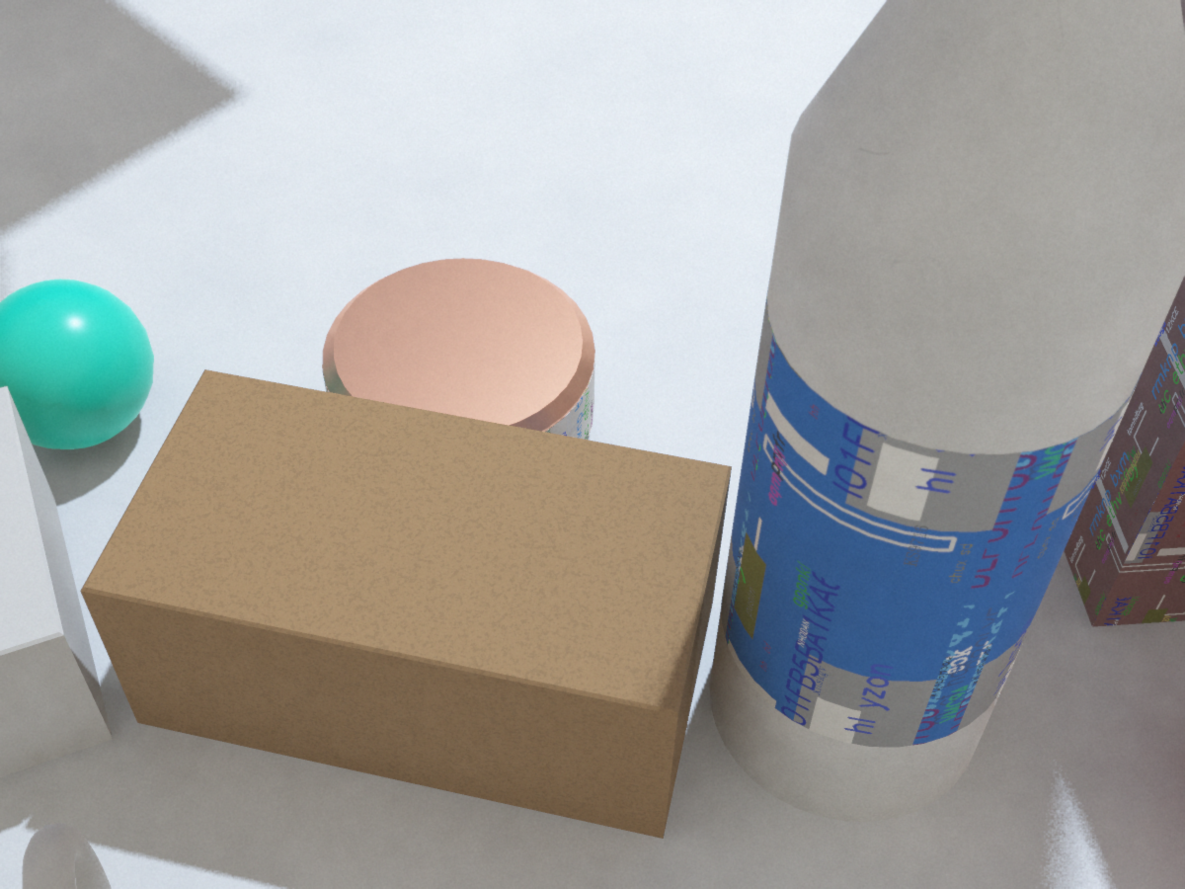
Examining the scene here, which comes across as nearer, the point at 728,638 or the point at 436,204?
the point at 728,638

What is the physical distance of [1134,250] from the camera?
24.1 cm

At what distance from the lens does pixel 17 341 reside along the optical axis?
0.424m

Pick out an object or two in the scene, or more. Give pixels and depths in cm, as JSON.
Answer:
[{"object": "ball", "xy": [73, 362], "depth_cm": 42.6}]

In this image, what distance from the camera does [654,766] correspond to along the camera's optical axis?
350 mm

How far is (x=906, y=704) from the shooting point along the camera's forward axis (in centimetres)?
33.7

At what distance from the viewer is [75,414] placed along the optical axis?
43.1cm

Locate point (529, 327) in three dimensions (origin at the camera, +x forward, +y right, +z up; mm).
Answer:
(452, -20, 37)

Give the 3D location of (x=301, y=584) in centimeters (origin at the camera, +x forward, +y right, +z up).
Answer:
(35.1, -7.1, -3.4)

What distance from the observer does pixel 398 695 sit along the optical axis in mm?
353

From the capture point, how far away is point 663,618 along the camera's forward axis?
34.6cm

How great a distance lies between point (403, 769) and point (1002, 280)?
0.217m

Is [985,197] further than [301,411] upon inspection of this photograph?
No

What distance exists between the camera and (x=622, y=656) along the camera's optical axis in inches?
13.35

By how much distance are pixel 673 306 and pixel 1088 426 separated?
0.251 m

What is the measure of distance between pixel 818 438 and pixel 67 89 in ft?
1.385

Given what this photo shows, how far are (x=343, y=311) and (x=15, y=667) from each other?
0.506ft

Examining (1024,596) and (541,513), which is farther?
(541,513)
